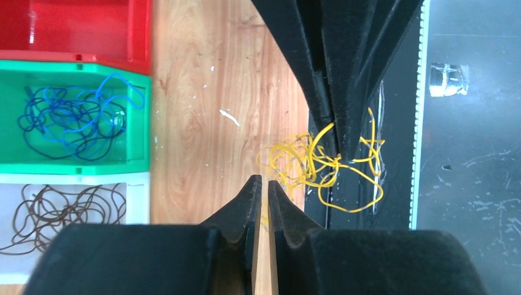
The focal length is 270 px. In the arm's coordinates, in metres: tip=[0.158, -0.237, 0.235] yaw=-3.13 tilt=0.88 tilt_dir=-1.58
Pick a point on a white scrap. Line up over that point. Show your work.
White scrap: at (225, 114)
Going straight down, the gripper lands at: (262, 164)
Error right in the image: about -0.053 m
Error up in the image: about 0.070 m
Image right, in the arm's axes = (cos(yaw), sin(yaw)) = (cos(-3.13), sin(-3.13)) = (-1.000, -0.012)
Image up, in the arm's axes = (-sin(yaw), cos(yaw)) = (0.012, -1.000)
Move = error right * image right + error up * image up = -0.053 * (-1.000, -0.012) + 0.070 * (0.012, -1.000) = (0.054, -0.069) m
New position = tip + move = (0.158, -0.237) + (0.054, -0.069) = (0.212, -0.306) m
Distance to move = sqrt(0.054^2 + (-0.069)^2) = 0.088 m
Lined up before the move (within 0.02 m)? 0.088 >= 0.02, so no
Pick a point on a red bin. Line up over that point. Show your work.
Red bin: at (69, 31)
Going straight down, the gripper lands at: (262, 164)
Error right in the image: about -0.264 m
Error up in the image: about 0.176 m
Image right, in the arm's axes = (cos(yaw), sin(yaw)) = (cos(-3.13), sin(-3.13)) = (-1.000, -0.012)
Image up, in the arm's axes = (-sin(yaw), cos(yaw)) = (0.012, -1.000)
Move = error right * image right + error up * image up = -0.264 * (-1.000, -0.012) + 0.176 * (0.012, -1.000) = (0.266, -0.173) m
New position = tip + move = (0.158, -0.237) + (0.266, -0.173) = (0.424, -0.410) m
Distance to move = sqrt(0.266^2 + (-0.173)^2) = 0.317 m
Lined up before the move (within 0.02 m)? 0.317 >= 0.02, so no
